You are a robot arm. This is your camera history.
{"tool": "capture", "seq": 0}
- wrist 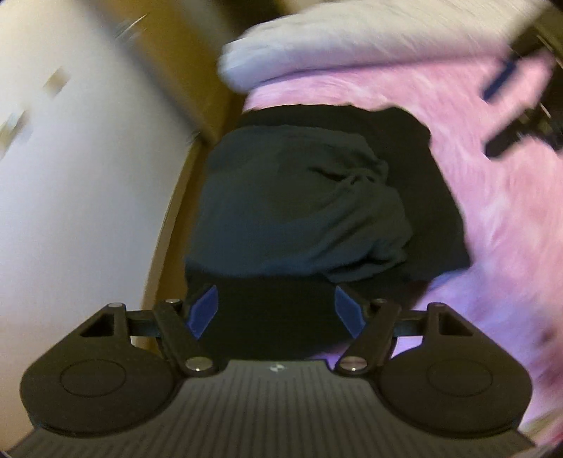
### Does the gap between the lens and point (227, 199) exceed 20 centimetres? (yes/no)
Yes.

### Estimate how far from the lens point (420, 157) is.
~33.1 centimetres.

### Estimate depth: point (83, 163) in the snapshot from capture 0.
~86.6 centimetres.

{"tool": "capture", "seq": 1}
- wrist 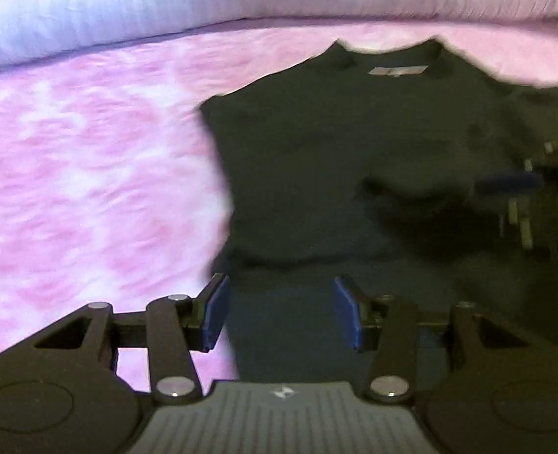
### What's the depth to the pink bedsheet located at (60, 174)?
~31.3 centimetres.

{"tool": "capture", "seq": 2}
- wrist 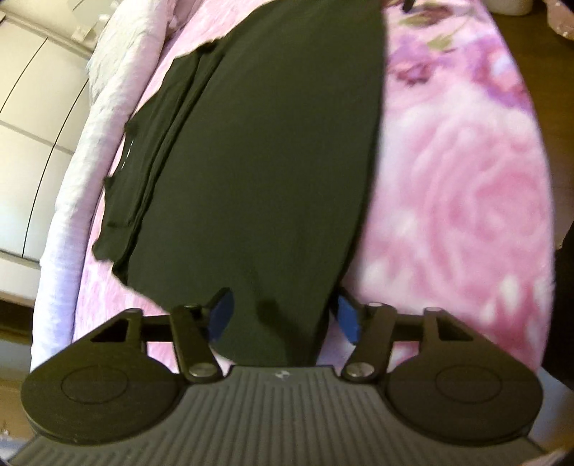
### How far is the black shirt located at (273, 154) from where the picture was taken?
~20.6 centimetres.

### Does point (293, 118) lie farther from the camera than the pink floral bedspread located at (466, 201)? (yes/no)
Yes.

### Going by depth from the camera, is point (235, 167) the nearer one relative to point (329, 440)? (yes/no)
No.

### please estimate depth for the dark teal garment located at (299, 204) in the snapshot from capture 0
~33.1 centimetres.

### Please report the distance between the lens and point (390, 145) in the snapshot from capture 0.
~35.5 centimetres.

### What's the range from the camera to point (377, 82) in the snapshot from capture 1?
~37.5 centimetres.

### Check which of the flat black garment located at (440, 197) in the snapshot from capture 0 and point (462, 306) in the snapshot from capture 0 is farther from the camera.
The flat black garment located at (440, 197) in the snapshot from capture 0.

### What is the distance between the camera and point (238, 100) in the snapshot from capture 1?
~34.7 centimetres.

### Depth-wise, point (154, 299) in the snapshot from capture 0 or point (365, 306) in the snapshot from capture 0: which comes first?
Point (365, 306) in the snapshot from capture 0.

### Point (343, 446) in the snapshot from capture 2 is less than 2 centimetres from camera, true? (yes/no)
No.

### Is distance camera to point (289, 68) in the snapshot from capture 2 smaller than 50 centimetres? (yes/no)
Yes.

